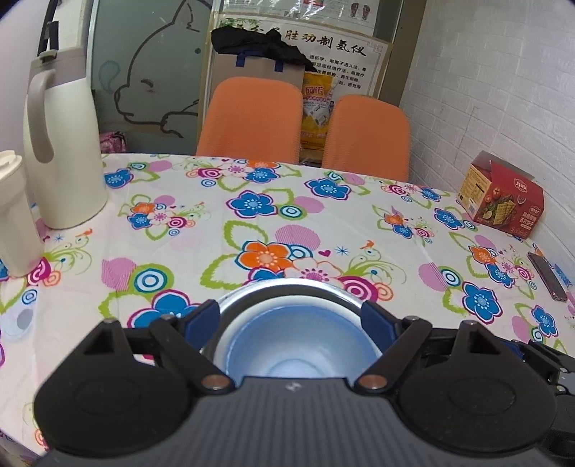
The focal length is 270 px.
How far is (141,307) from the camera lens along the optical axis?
23.7cm

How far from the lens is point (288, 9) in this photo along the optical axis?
0.99 m

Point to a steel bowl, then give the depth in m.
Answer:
(287, 287), 0.188 m

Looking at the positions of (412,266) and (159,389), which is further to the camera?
(412,266)

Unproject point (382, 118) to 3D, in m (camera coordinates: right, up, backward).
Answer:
(0.347, 0.487, -0.970)

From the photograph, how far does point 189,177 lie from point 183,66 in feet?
3.78

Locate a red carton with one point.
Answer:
(503, 200)

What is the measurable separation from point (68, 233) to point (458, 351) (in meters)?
0.45

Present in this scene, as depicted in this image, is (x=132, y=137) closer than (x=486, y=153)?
No

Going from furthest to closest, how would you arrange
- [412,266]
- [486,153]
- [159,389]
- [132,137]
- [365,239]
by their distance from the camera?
[132,137]
[486,153]
[365,239]
[412,266]
[159,389]

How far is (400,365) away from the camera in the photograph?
0.07 meters

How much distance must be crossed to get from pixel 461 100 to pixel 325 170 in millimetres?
779

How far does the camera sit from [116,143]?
3.833 ft

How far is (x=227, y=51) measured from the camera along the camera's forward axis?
37.72 inches

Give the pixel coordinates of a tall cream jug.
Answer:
(60, 143)

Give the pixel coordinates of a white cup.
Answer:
(14, 215)

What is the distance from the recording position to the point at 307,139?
4.227 feet

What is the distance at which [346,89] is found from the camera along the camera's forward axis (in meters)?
1.30

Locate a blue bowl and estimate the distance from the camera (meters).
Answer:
(298, 345), 0.189 meters

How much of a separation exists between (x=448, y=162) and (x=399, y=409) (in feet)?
3.77

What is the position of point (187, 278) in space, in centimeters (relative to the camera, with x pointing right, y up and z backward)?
(-12.3, -4.5, -28.2)

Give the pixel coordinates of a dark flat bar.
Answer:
(546,276)

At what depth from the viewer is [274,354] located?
0.18 metres
